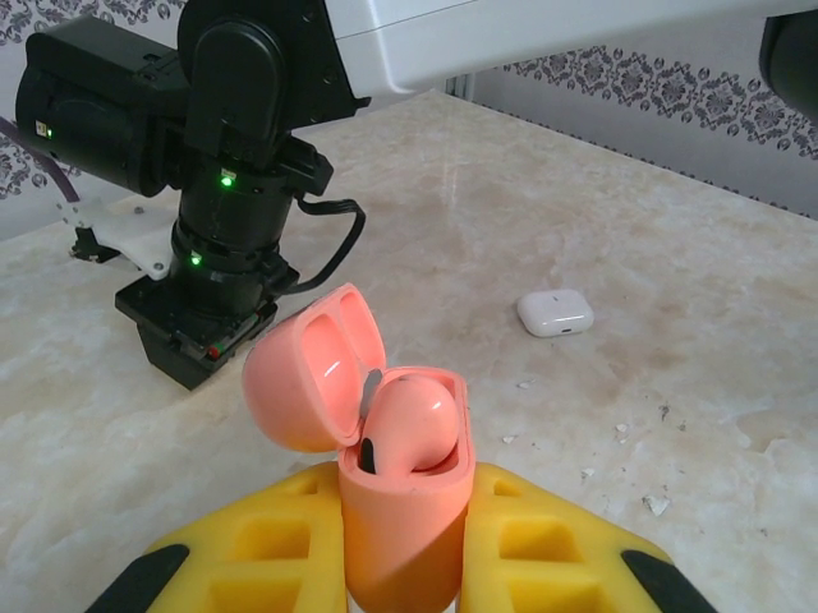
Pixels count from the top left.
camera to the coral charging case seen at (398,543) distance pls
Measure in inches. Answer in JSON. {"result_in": 2.8}
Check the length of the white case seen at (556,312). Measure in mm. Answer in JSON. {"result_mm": 60}
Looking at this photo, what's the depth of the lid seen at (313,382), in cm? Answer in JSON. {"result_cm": 6.9}
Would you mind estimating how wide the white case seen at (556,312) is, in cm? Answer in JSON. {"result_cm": 3.9}
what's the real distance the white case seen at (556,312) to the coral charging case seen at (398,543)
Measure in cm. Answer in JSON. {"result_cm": 36.7}
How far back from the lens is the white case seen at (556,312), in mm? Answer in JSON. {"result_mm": 413}
